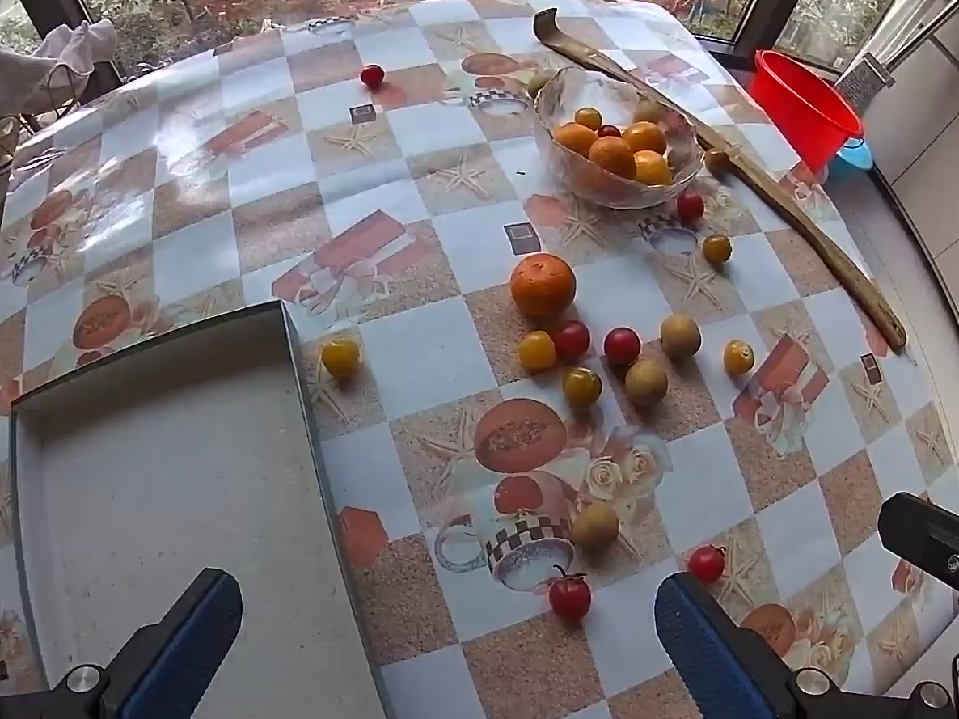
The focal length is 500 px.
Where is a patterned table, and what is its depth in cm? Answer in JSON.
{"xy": [409, 363], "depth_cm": 28.5}
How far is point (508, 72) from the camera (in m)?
0.360
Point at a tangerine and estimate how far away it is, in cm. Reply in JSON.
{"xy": [542, 284], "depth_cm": 26.7}
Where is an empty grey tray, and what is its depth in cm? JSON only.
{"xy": [183, 492], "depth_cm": 25.8}
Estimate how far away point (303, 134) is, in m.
0.333
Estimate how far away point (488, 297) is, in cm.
29.8
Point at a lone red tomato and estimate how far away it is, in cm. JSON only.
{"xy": [370, 76], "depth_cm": 34.2}
